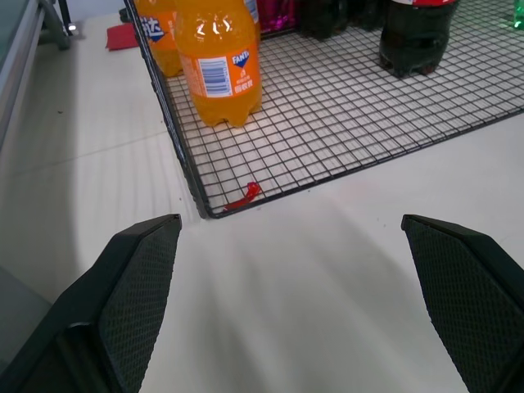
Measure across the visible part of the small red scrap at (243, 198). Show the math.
Actual span ≈ 2.8 cm
Opposite edges: (231, 210), (258, 184)
Apparent span = √((258 − 231)² + (210 − 184)²) = 37 px
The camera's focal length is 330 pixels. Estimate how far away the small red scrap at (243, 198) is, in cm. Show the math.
Depth = focal length × actual span / apparent span = 330 × 2.8 / 37 = 25.0 cm
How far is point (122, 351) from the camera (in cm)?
6.4
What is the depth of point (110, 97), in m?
0.348
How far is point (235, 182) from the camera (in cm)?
24.2
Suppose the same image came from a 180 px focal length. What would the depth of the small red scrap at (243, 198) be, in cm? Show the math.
Depth = focal length × actual span / apparent span = 180 × 2.8 / 37 = 13.6 cm
